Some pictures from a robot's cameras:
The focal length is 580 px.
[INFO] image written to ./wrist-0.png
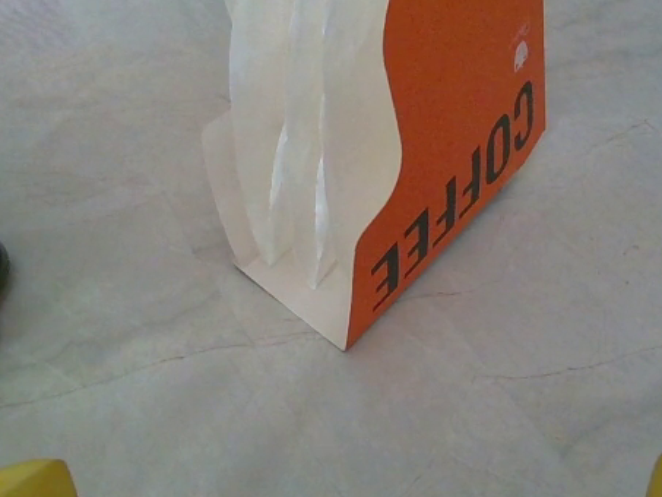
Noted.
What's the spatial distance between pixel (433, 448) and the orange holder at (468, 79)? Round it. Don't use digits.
four inches
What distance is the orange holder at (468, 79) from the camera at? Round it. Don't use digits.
seven inches
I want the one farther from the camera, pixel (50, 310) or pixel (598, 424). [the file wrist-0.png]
pixel (50, 310)
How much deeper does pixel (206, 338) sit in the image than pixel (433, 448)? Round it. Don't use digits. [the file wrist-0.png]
one inch
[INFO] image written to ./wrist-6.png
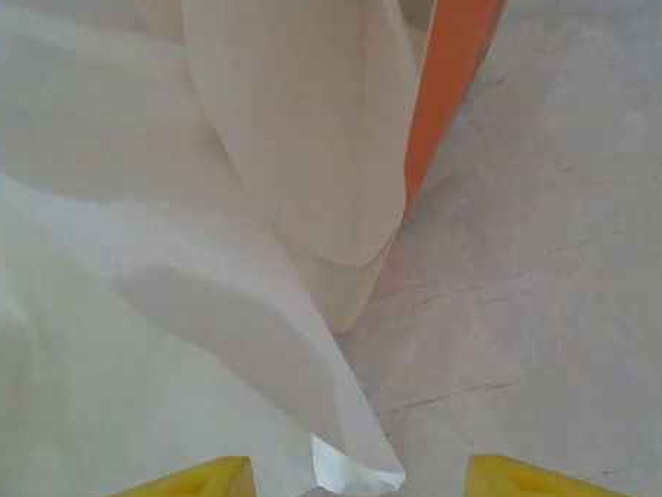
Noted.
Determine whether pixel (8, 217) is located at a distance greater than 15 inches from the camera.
nope
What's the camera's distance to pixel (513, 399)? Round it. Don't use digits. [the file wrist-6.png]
seven inches
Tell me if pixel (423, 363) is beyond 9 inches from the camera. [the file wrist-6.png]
nope
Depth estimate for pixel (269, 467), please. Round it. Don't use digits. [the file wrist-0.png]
six inches
